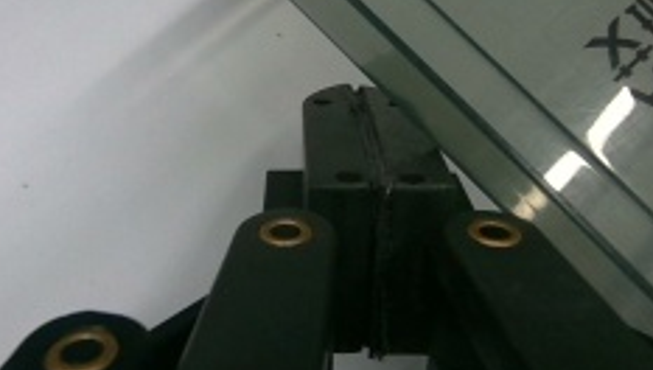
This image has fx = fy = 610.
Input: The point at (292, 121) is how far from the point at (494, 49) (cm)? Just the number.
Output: 4
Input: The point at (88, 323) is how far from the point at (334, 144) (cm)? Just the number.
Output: 4
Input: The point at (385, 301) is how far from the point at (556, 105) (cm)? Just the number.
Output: 5
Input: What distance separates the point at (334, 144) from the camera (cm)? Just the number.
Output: 9
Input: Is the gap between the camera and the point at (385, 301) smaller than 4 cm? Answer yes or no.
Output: no
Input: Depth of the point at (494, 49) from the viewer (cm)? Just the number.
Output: 11
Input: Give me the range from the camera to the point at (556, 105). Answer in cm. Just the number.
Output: 10
